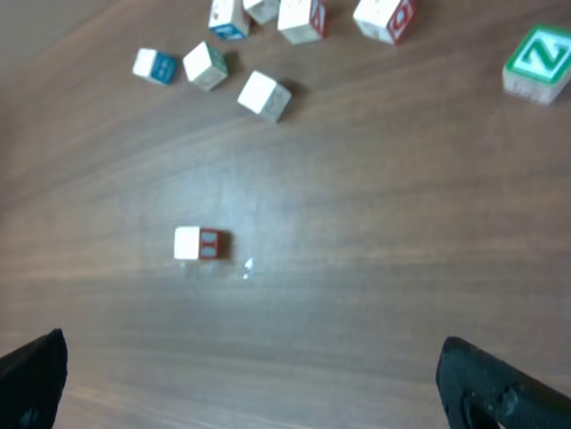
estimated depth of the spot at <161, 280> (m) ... 0.413
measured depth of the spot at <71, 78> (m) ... 0.555
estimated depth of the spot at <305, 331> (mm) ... 323
